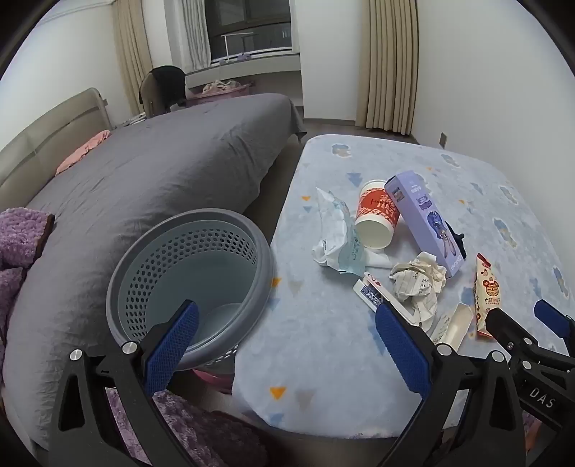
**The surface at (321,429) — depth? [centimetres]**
Approximately 14.9 cm.

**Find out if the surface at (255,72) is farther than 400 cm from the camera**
No.

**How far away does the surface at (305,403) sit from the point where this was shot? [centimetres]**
Approximately 16.9 cm.

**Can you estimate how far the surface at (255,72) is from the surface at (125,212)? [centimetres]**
Approximately 227.5 cm.

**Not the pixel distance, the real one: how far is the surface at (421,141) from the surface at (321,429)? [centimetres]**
Approximately 196.9 cm.

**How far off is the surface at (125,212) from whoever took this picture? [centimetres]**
Approximately 38.3 cm.

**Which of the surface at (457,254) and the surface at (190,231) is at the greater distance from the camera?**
The surface at (190,231).

